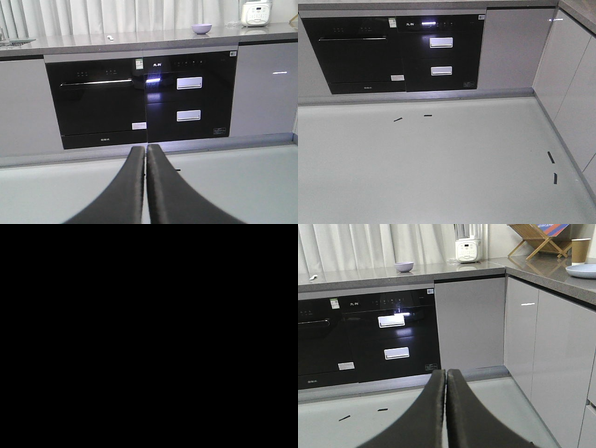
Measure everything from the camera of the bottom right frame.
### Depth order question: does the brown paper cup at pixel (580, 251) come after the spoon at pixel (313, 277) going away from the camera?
No

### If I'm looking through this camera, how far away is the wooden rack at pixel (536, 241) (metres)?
I'd say 1.703 m.

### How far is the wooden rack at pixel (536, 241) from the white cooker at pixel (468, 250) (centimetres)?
Straight line: 49.7 cm.

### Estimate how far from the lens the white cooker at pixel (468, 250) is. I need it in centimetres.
172.9 cm or so.

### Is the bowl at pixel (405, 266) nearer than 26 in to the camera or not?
No

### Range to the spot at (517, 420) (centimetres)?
Depth: 132.5 cm.

